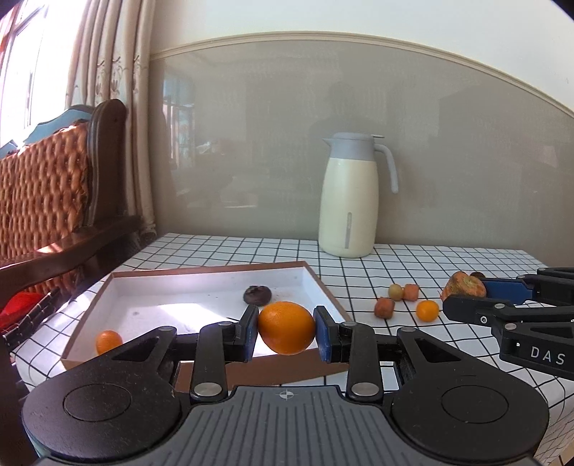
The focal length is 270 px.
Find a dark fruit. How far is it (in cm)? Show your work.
Pixel: (257, 295)
Edges: (243, 296), (272, 296)
Size in the image = 272 - 243 = 29 px
True size ≈ 4.3 cm
Distance from the camera = focal length × true size / size in the image = 270 × 4.3 / 29 = 40.0 cm
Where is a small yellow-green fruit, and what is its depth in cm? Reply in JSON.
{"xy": [395, 291], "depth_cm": 40.9}
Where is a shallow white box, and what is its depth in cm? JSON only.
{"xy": [201, 277], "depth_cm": 41.3}
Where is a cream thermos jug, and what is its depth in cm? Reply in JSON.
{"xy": [350, 197], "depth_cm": 53.9}
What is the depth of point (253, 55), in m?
0.571
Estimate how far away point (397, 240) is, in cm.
69.6
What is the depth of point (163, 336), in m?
0.086
